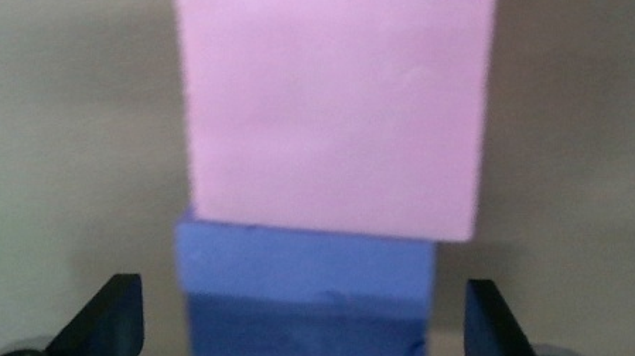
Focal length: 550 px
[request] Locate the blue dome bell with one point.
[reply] No blue dome bell in view
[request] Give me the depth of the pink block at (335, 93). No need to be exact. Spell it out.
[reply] Eleven centimetres
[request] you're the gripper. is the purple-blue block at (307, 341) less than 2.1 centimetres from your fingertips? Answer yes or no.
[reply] No
